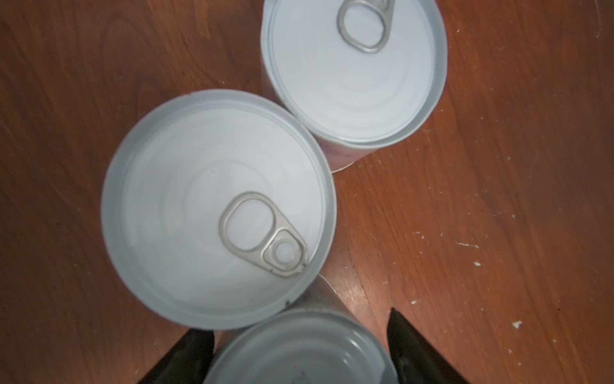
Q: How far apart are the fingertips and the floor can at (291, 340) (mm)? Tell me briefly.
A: 27 mm, roughly.
